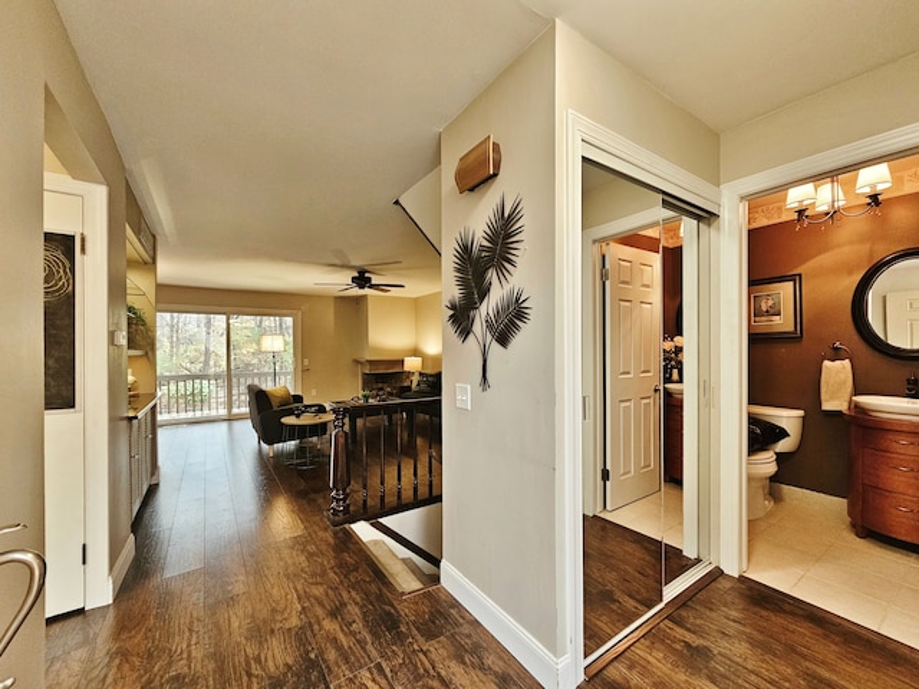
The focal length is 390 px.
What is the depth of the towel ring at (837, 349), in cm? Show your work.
Opposite edges: (822, 353), (851, 353)
Actual size ≈ 23.2 cm
Apparent size = 851 - 822 = 29 px
Distance from the camera = focal length · actual size / apparent size = 390 · 23.2 / 29 = 312.0 cm
